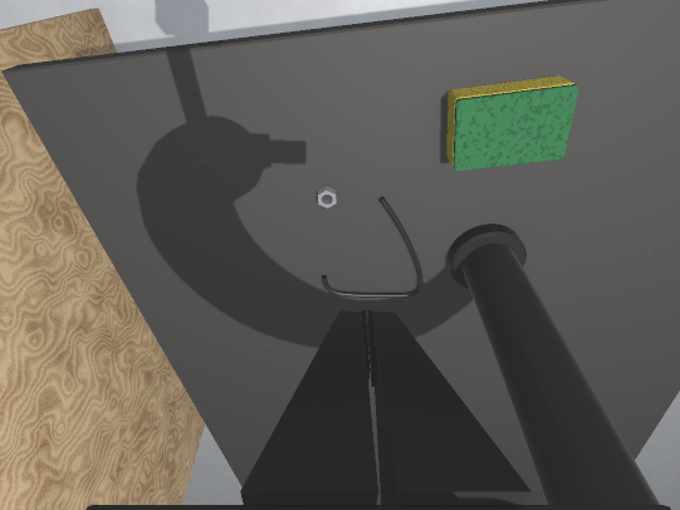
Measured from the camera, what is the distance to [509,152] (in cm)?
37.5

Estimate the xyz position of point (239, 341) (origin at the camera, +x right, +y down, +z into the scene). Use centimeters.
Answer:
(-14.4, 12.4, 58.5)

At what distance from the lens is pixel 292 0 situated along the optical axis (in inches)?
35.69

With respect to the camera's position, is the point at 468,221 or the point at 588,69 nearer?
the point at 588,69

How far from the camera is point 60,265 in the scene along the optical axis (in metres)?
0.736

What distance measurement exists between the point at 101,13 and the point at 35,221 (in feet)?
1.791

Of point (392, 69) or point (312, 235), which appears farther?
point (312, 235)

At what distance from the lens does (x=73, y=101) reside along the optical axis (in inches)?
15.08

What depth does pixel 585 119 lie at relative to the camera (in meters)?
0.392

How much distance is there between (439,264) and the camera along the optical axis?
502 millimetres

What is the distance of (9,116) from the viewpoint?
0.657 metres

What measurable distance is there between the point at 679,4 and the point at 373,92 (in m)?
0.266

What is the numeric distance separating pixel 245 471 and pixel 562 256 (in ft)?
2.341

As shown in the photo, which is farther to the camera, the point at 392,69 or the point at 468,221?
the point at 468,221

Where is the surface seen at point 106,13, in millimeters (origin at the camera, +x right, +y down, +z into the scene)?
(-528, -548, 924)

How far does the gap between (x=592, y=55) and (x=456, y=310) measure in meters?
0.328

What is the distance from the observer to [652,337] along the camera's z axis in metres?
0.585
